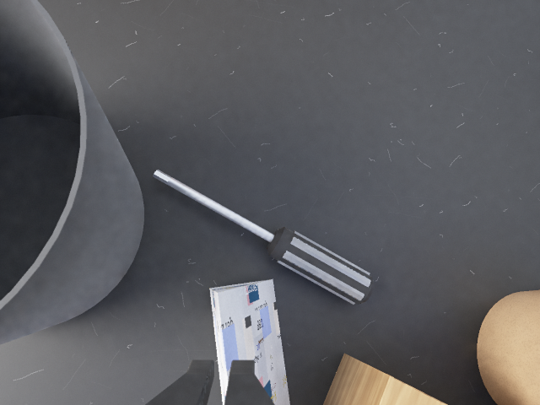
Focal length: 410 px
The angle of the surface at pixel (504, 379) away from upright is 4°.
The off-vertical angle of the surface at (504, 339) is 3°.
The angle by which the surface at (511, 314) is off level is 86°.
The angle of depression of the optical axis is 75°.
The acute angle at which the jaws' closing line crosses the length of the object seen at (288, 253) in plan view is 28°.
